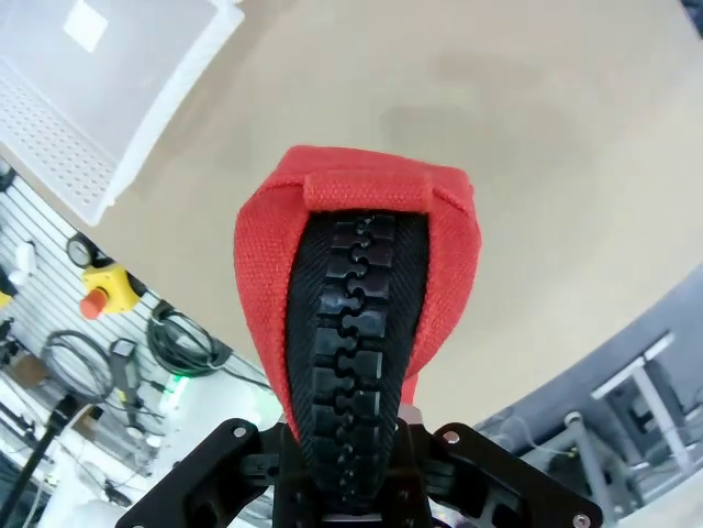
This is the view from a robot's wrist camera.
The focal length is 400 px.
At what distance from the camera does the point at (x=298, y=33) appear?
about 26.9 centimeters
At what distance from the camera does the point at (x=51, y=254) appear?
about 56.8 centimeters
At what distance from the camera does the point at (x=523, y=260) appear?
about 35.9 centimeters
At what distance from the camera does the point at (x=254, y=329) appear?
about 8.4 centimeters
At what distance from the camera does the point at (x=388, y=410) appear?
about 7.4 centimeters
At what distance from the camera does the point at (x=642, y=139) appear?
about 28.1 centimeters
